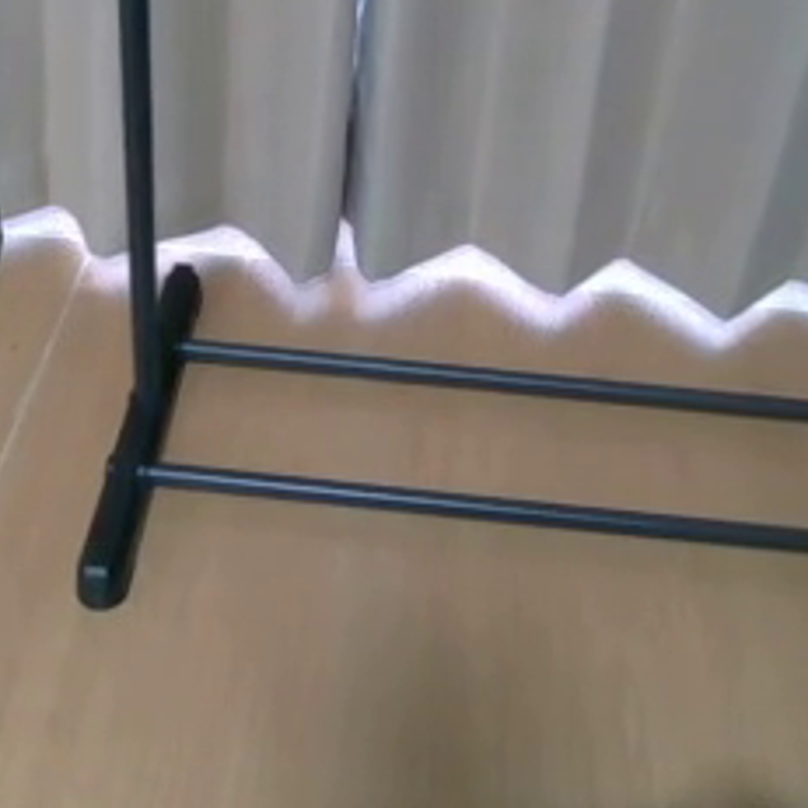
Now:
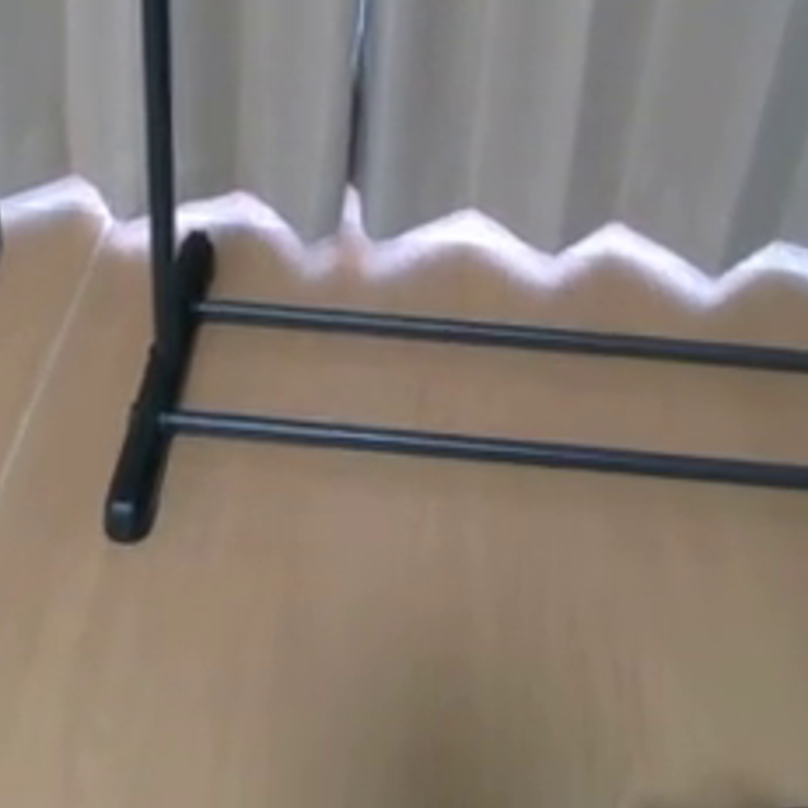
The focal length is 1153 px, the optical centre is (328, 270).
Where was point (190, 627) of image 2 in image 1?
[165, 705]
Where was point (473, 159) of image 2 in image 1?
[475, 191]
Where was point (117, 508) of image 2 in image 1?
[90, 573]
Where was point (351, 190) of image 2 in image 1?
[345, 225]
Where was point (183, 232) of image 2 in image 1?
[166, 265]
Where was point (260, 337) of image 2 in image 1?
[247, 382]
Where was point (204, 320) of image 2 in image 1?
[188, 362]
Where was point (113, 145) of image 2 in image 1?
[93, 169]
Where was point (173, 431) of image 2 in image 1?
[152, 487]
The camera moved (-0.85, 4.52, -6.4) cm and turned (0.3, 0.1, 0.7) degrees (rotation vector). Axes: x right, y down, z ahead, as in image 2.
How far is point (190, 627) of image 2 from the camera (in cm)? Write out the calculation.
Same point in image 1: (165, 705)
Lens distortion: small
Without the rotation = (165, 705) rotated by (-0.3, -0.1, -0.7) degrees = (168, 714)
Shift in y = 714 - 627 = 87 px
Pixels from centre = 714 - 270 = 444 px
Depth = (focal length · move down - pixels from centre · move ahead) / shift = (1153 · 4.52 - 444 · (-6.4)) / 87 = (5211.56 - (-2841.6)) / 87 = 8053.16 / 87 = 92.6 cm
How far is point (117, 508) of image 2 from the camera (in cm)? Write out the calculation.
Same point in image 1: (90, 573)
Lens distortion: small
Without the rotation = (90, 573) rotated by (-0.3, -0.1, -0.7) degrees = (91, 582)
Shift in y = 582 - 508 = 74 px
Pixels from centre = 582 - 270 = 312 px
Depth = (focal length · move down - pixels from centre · move ahead) / shift = (1153 · 4.52 - 312 · (-6.4)) / 74 = (5211.56 - (-1996.8)) / 74 = 7208.36 / 74 = 97.4 cm
